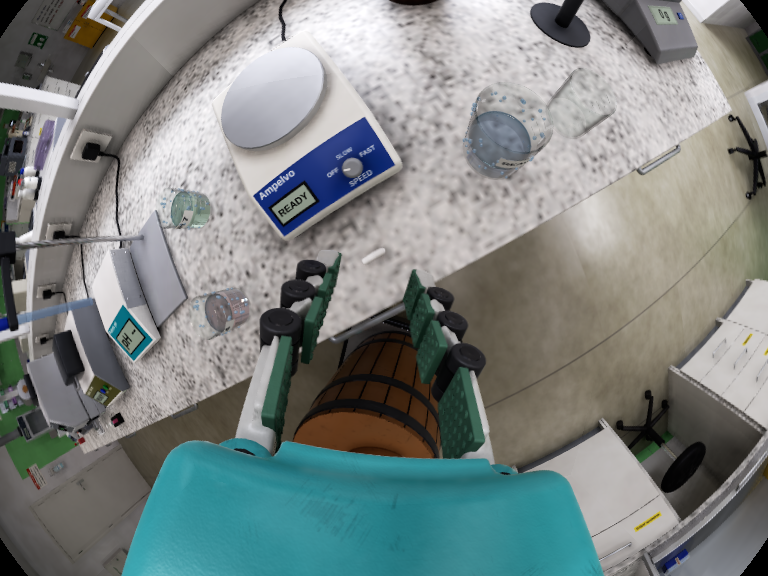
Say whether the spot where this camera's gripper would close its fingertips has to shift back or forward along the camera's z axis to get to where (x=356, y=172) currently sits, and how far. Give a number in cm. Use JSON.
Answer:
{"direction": "forward", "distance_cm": 9.4}

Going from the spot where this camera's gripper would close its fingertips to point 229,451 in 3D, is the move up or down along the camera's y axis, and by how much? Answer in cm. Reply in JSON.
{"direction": "down", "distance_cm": 2.5}

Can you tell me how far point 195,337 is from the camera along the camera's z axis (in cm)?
38.3

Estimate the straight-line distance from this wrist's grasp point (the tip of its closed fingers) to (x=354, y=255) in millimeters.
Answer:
173

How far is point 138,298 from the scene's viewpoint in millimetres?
373

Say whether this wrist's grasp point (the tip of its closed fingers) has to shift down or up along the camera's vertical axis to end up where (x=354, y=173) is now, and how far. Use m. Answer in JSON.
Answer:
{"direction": "up", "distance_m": 0.110}

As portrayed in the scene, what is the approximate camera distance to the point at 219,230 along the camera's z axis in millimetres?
343

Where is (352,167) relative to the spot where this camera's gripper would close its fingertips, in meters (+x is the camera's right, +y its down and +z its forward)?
(-0.024, -0.115, 0.091)

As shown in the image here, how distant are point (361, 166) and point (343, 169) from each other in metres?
0.017

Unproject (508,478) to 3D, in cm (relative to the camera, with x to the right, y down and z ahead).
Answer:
(2.5, 3.8, 4.2)

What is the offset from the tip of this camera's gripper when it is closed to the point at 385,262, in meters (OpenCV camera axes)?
(0.008, -0.031, 0.161)

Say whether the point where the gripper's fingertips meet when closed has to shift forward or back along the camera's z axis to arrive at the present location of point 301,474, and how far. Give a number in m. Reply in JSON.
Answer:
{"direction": "back", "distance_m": 0.114}

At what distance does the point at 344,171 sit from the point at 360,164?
0.65 inches

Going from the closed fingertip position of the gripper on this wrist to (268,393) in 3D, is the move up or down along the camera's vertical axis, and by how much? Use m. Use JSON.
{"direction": "down", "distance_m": 0.025}

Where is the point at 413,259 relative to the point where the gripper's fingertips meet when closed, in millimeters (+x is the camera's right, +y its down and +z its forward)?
(39, -34, 155)

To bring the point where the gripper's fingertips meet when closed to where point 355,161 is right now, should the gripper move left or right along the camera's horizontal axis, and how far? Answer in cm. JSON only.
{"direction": "left", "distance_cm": 2.1}

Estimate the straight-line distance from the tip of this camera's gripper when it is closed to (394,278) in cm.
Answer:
16.3

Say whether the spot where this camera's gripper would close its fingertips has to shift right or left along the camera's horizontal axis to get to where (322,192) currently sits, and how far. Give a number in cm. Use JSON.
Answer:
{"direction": "left", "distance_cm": 5.8}

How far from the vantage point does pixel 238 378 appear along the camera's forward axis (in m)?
0.377

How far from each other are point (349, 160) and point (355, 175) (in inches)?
0.62
